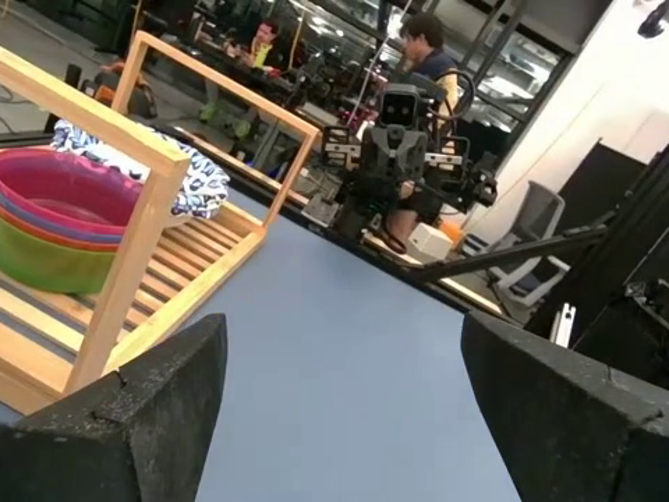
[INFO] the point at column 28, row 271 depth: 0.320m
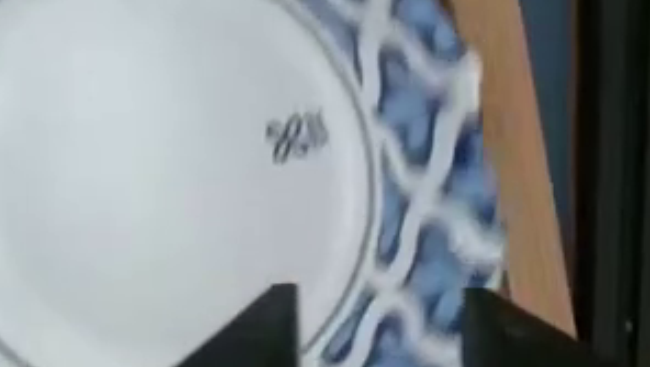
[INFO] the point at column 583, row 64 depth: 0.183m
